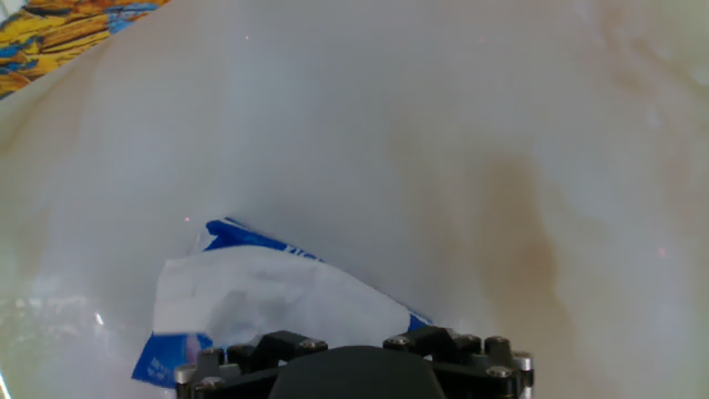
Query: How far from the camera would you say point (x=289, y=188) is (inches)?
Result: 11.9 inches
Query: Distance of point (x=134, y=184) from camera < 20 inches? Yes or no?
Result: yes
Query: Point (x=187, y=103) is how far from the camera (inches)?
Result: 12.0 inches
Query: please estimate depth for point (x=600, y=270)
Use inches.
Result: 11.4 inches
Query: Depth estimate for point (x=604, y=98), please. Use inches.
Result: 11.2 inches
